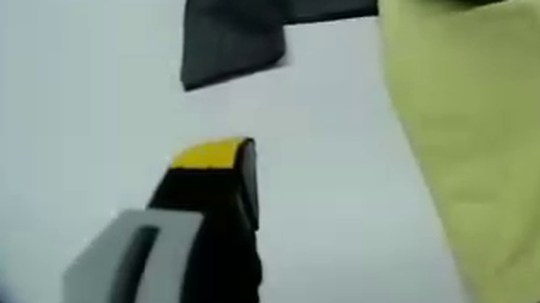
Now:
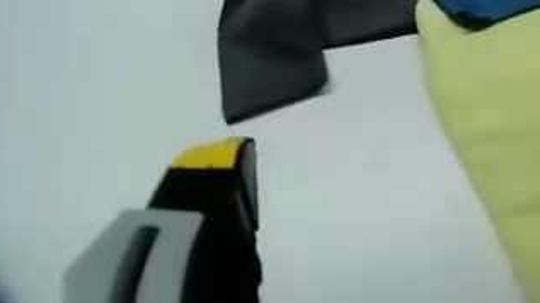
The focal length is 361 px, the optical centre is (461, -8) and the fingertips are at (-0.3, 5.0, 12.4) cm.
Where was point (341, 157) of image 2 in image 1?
[292, 129]
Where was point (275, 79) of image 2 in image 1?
[235, 49]
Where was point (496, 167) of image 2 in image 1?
[445, 152]
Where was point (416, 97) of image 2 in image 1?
[372, 78]
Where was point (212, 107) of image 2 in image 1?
[172, 73]
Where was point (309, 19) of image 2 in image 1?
out of view
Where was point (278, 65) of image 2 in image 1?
[240, 36]
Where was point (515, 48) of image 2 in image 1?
[475, 37]
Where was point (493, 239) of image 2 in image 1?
[437, 225]
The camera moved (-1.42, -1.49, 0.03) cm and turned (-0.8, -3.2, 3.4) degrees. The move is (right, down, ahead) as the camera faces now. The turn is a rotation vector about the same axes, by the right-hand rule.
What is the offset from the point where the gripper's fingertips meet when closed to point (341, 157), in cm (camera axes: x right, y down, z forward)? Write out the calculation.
Same point in image 1: (292, 129)
Lens distortion: large, but it has little effect on this depth
With the camera's turn undone = (292, 129) rotated by (0.8, 3.2, -3.4) degrees = (325, 129)
Parallax in y = 129 - 157 = -28 px
Pixels from centre = 129 - (-8) = 137 px
Depth = (focal length * move down - pixels from centre * move ahead) / parallax = (361 * (-1.49) - 137 * 0.03) / (-28) = (-537.89 - 4.11) / (-28) = -542 / (-28) = 19.4 cm
Right of the camera ≈ -7.3 cm
Down from the camera ≈ 10.0 cm
From the fingertips = (right, down, depth) - fingertips = (-7.3, 10.0, 19.4) - (-0.3, 5.0, 12.4) = (-7.0, 5.0, 7.0) cm
Between the fingers? no
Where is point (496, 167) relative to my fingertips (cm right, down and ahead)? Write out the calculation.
Same point in image 1: (445, 152)
Lens distortion: too large to triangulate
Depth ≈ 19.9 cm
Right of the camera ≈ 2.1 cm
Down from the camera ≈ 10.6 cm
From the fingertips = (right, down, depth) - fingertips = (2.1, 10.6, 19.9) - (-0.3, 5.0, 12.4) = (2.4, 5.6, 7.5) cm
Between the fingers? no
